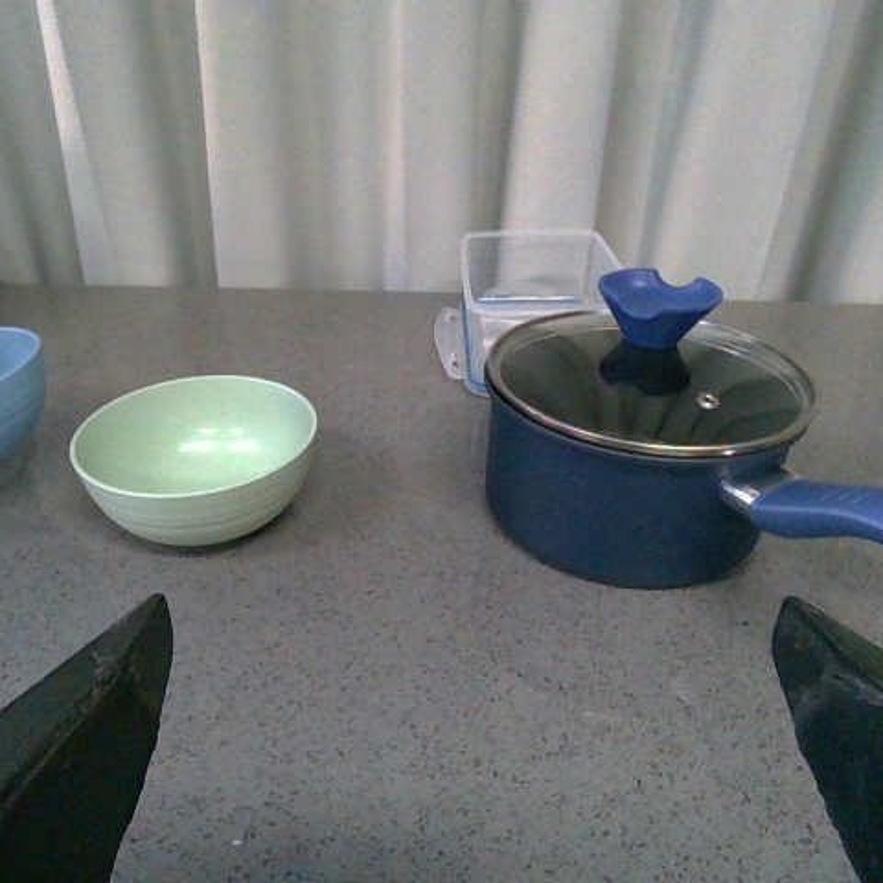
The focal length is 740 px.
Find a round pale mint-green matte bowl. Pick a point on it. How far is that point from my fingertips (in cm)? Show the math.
Where the fingertips would meet: pixel (456, 614), depth ≈ 10.0 cm
Round pale mint-green matte bowl: pixel (190, 460), depth ≈ 46.2 cm
Forward = object depth - fingertip depth = 46.2 - 10.0 = 36.2 cm
Right of the fingertips ≈ -13.9 cm
Down from the fingertips ≈ -1.6 cm
Straight-line distance = √(forward² + right² + down²) = √(36.2² + (-13.9)² + (-1.6)²) = 38.8 cm
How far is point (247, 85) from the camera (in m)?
0.674
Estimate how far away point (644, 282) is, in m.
0.385
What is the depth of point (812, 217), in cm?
74.5
